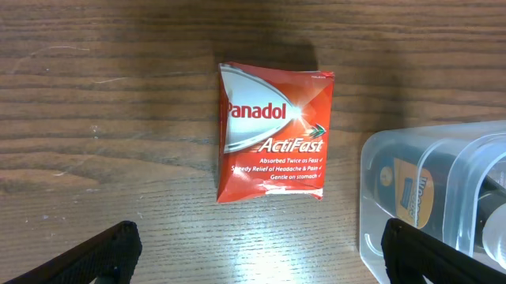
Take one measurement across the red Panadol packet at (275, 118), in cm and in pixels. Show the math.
True size ≈ 7.4 cm
Opposite edges: (274, 193), (276, 69)
Size in pixels = √((276 − 274)² + (193 − 69)²) = 124 px
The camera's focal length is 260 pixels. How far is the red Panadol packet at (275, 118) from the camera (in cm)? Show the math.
Depth = focal length × true size / size in pixels = 260 × 7.4 / 124 = 15.5 cm
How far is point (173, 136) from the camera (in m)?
0.179
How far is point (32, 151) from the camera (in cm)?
17.0
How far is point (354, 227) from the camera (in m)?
0.209
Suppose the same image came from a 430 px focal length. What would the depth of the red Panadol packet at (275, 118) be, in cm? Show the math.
Depth = focal length × true size / size in pixels = 430 × 7.4 / 124 = 25.7 cm
